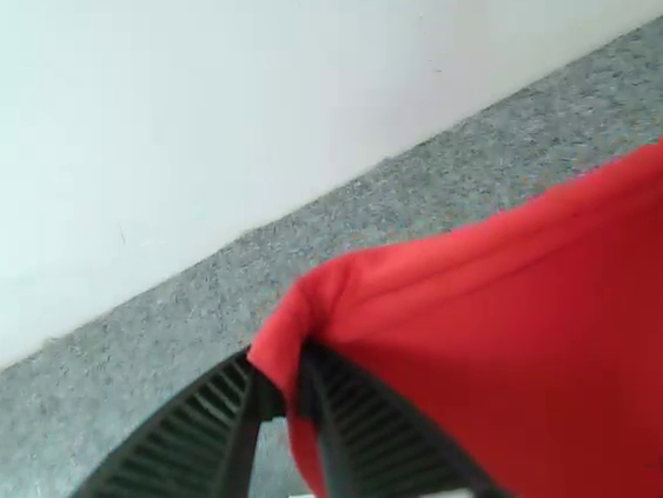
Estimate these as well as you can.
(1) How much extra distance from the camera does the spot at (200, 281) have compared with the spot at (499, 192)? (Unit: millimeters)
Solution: 74 mm
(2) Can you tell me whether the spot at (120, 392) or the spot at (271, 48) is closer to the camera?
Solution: the spot at (271, 48)
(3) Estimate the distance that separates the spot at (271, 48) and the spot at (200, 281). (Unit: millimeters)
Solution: 176 mm
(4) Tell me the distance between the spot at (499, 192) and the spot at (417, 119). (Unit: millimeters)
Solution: 73 mm
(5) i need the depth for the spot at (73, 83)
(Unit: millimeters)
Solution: 268 mm
